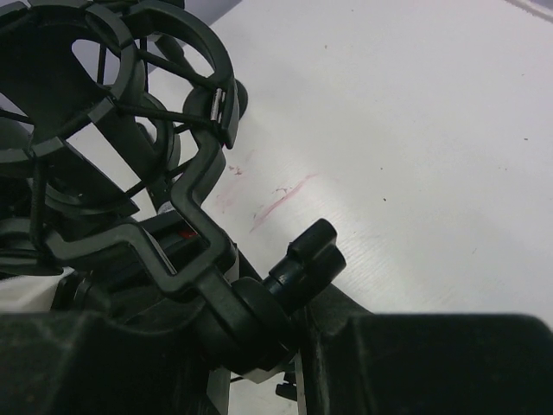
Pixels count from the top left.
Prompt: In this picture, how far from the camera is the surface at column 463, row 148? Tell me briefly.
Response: I'd estimate 38.8 cm.

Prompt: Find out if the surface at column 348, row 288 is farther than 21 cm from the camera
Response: yes

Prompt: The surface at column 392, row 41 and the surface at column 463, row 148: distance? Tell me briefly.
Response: Approximately 19.7 cm.

